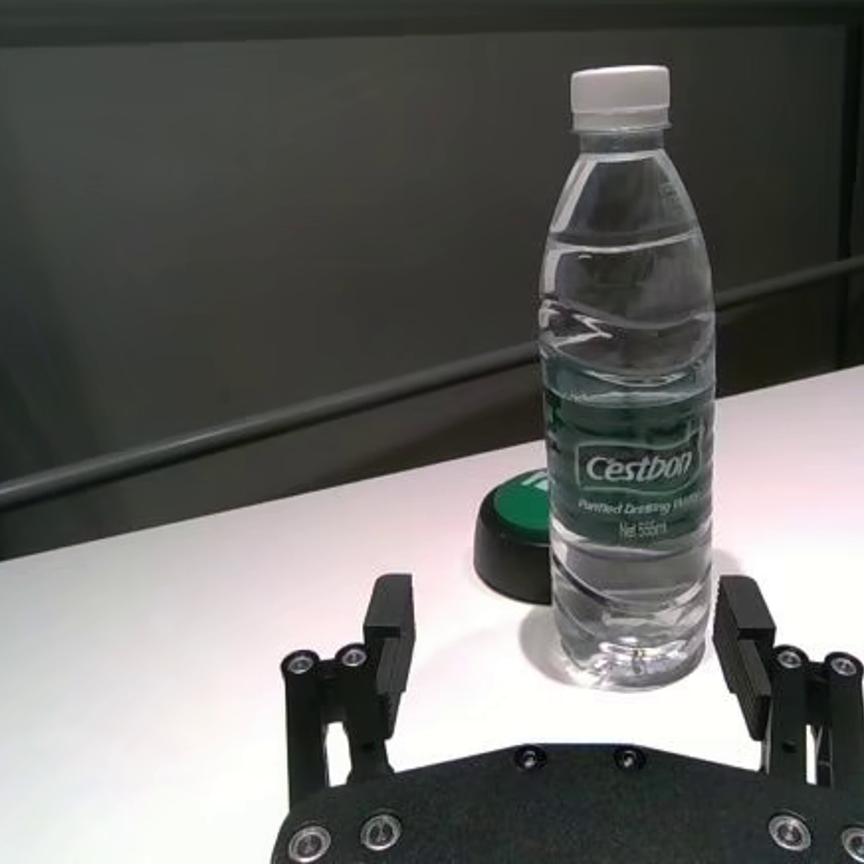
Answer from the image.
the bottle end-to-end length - 228 millimetres
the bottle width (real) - 60 millimetres
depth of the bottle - 254 millimetres
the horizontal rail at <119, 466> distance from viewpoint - 654 millimetres
